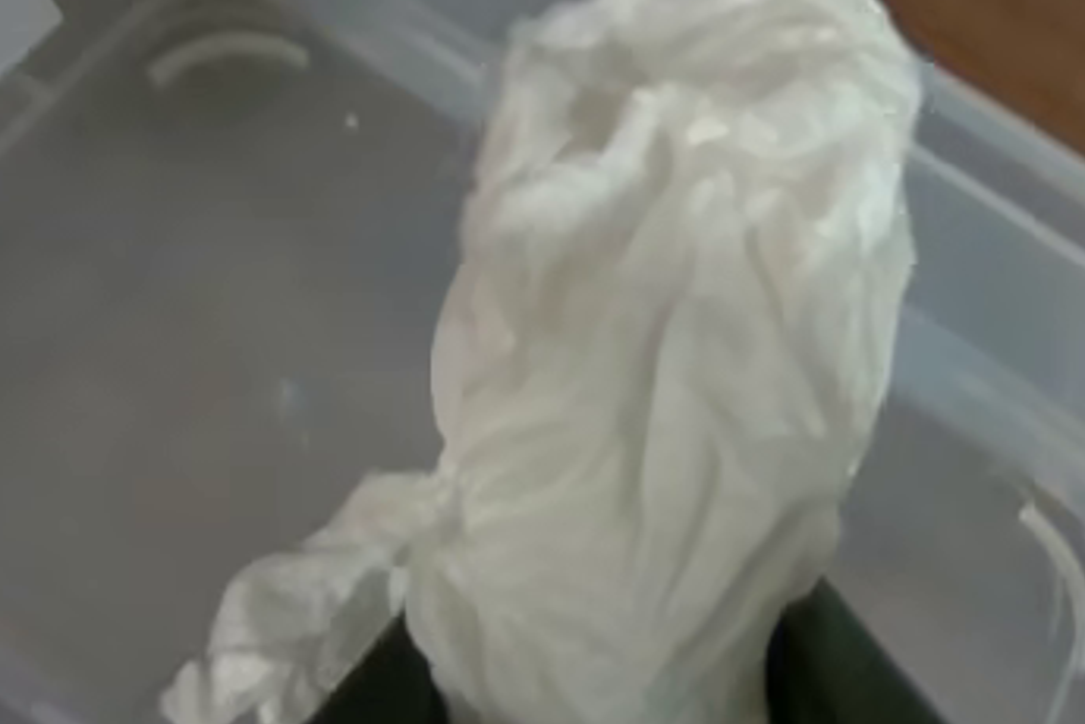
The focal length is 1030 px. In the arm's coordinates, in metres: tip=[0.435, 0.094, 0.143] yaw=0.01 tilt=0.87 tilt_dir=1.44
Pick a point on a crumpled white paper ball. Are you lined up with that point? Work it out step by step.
Crumpled white paper ball: pixel (680, 322)
Where the gripper would land, going straight down: (623, 590)
Error right in the picture ≈ 0.001 m
Error up in the picture ≈ 0.020 m
Picture right, in the arm's axes = (cos(yaw), sin(yaw)) = (cos(0.01), sin(0.01)) = (1.000, 0.010)
Picture up, in the arm's axes = (-sin(yaw), cos(yaw)) = (-0.010, 1.000)
Move = error right × picture right + error up × picture up = 0.001 × (1.000, 0.010) + 0.020 × (-0.010, 1.000) = (0.001, 0.020) m
Target = tip + move = (0.435, 0.094) + (0.001, 0.020) = (0.436, 0.114) m
Distance to move = √(0.001² + 0.020²) = 0.02002 m
Lined up (within 0.02 m)? 0.02002 ≥ 0.02, so no
